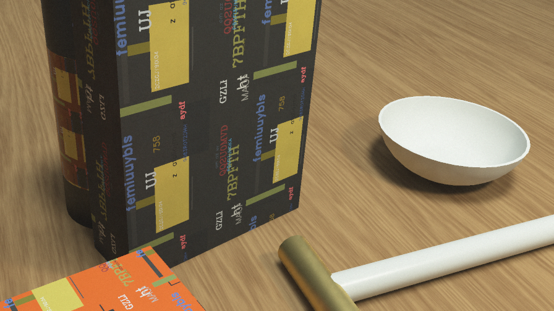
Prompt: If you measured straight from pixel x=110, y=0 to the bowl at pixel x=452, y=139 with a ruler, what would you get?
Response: 17.9 inches

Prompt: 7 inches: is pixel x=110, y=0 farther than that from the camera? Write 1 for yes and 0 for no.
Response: 1

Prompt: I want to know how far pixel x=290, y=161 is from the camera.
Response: 20.9 inches

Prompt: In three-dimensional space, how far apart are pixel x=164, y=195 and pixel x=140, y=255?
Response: 2.2 inches

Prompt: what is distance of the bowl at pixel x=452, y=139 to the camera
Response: 27.3 inches

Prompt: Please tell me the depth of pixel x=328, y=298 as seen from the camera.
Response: 17.2 inches

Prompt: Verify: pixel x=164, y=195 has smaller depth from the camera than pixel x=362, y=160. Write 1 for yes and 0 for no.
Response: 1

